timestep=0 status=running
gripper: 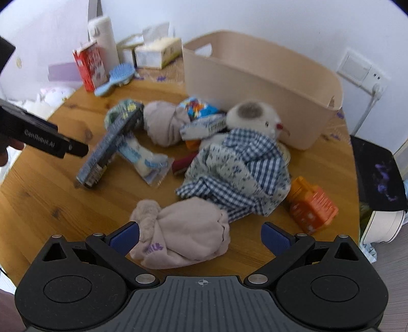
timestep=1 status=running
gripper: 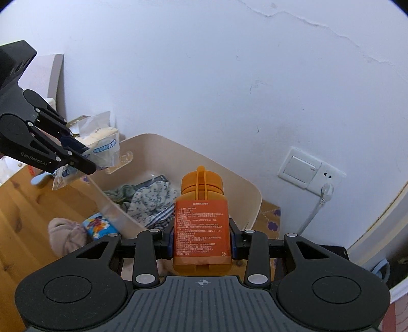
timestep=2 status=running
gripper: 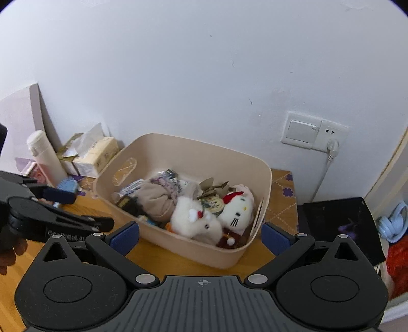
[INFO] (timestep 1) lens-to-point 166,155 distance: 44 centimetres.
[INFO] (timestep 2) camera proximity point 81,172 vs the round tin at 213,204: The round tin at 213,204.
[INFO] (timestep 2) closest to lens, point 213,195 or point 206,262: Point 206,262.
